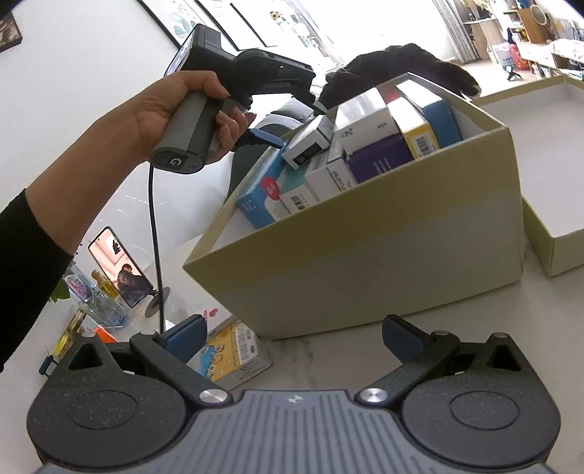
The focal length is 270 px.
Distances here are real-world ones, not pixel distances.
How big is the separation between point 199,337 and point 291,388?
125mm

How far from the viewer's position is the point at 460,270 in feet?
0.494

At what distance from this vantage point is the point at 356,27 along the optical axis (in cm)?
310.5

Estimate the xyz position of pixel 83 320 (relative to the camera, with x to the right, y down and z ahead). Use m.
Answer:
(-0.571, 0.185, 0.559)

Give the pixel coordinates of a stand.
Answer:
(157, 302)

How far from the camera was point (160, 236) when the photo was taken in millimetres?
936

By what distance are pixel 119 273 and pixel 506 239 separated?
0.596 metres

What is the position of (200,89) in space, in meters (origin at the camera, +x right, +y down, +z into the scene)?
(-0.081, -0.140, 0.195)

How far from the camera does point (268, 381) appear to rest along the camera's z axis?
0.229 metres

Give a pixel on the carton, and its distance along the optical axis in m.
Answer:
(365,263), 0.164 m

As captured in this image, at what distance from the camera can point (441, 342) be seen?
0.080 m

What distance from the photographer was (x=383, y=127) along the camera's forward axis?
0.786ft

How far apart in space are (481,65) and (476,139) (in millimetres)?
4536

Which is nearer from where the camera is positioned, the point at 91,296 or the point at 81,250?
the point at 91,296

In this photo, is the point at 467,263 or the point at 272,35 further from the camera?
the point at 272,35

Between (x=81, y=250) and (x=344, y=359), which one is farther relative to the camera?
(x=81, y=250)

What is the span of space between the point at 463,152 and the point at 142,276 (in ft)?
1.793

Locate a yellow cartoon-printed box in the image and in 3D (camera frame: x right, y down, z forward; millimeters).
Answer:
(234,350), at (-59, 96, 251)

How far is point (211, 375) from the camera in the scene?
241 mm

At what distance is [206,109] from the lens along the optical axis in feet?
0.638
